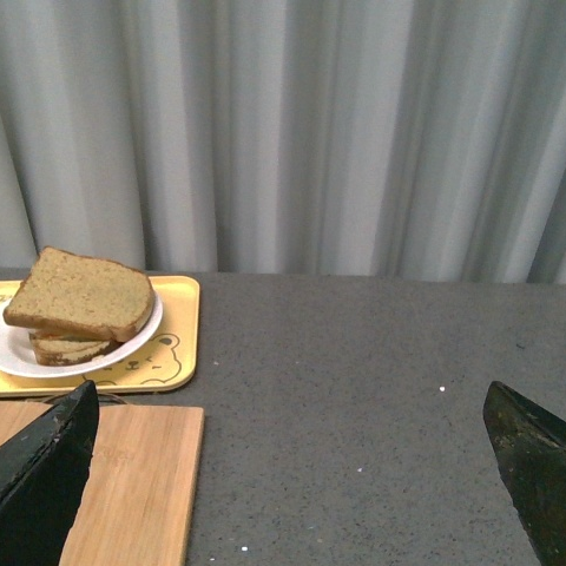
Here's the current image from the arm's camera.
Query: How much reach is still needed along the approach axis to get level with the top slice located at (81,295)?
(A) 36.0 cm
(B) 18.7 cm
Result: A
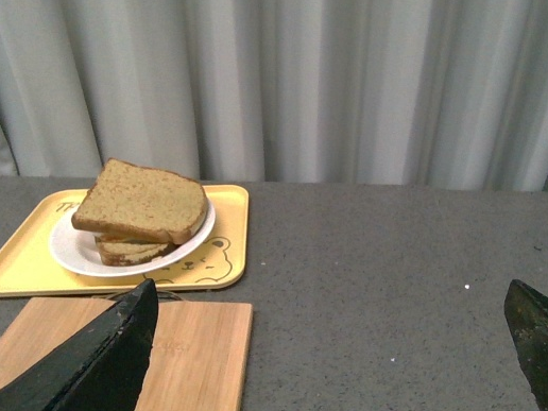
Query: How much reach is still needed along the approach axis to get level with the top slice located at (140,202)?
(A) 94.3 cm
(B) 58.2 cm
(C) 152.7 cm
(D) 35.9 cm
Result: D
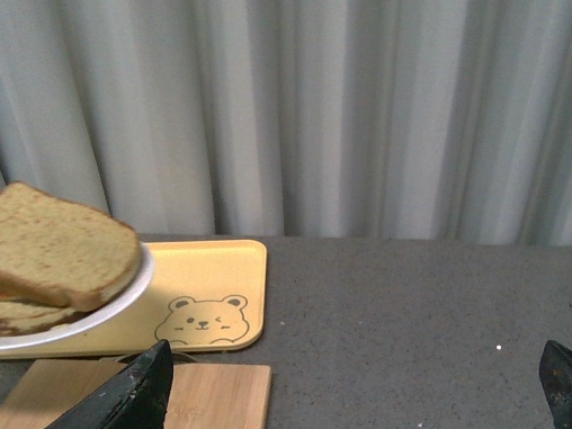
Query: How much reach is still needed along the approach axis to get level with the top slice located at (41,247)?
(A) 24.5 cm
(B) 16.1 cm
Result: A
